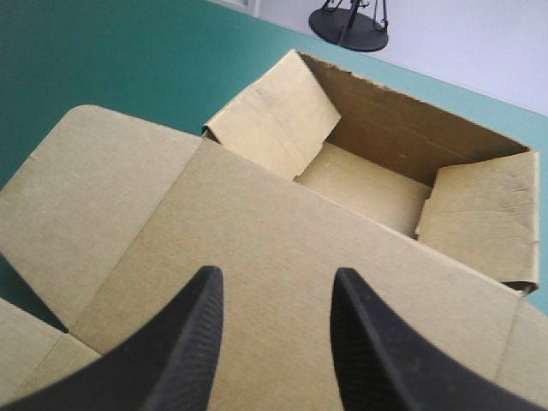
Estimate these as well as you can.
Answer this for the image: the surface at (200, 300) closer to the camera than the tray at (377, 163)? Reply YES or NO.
YES

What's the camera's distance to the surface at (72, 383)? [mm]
66 mm

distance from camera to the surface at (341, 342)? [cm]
10.7 cm

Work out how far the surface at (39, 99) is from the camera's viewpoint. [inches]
19.7 in

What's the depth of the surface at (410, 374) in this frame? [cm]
7.0 cm

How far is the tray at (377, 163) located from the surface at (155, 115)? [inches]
11.0 in

